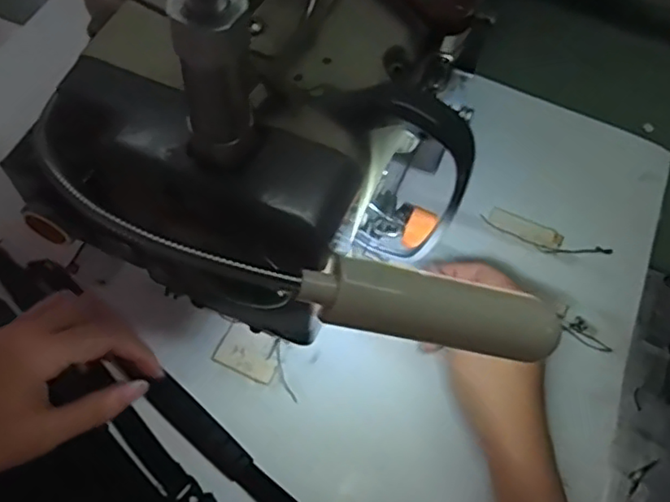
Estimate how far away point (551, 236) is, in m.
0.451
